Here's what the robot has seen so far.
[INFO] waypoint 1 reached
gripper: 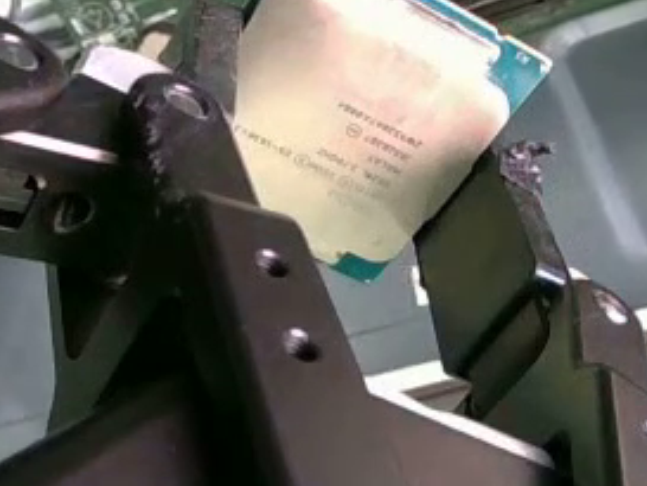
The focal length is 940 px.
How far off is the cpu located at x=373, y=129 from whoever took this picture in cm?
14.6
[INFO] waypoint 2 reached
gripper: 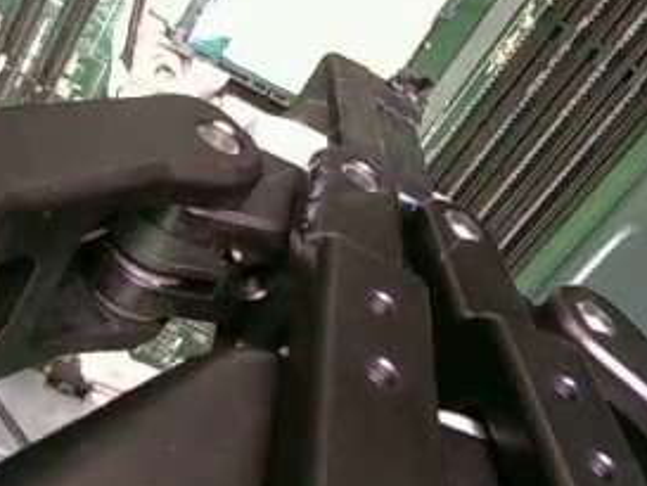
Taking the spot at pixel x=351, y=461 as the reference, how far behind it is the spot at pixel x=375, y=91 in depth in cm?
8.6
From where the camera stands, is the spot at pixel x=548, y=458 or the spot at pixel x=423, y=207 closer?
spot at pixel x=548, y=458
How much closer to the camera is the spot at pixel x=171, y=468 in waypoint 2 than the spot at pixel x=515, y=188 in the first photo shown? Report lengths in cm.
7.1
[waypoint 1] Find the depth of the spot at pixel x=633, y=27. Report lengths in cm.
32.3
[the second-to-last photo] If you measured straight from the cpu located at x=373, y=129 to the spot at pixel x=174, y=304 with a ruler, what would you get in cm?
6.5
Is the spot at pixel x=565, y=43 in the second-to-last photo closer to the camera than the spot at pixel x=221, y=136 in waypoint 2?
no
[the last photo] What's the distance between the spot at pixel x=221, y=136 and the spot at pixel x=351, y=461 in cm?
5.0
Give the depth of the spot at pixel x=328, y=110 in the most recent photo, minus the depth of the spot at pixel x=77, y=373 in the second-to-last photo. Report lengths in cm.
4.4
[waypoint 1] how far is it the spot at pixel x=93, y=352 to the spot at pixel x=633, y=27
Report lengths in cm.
27.2
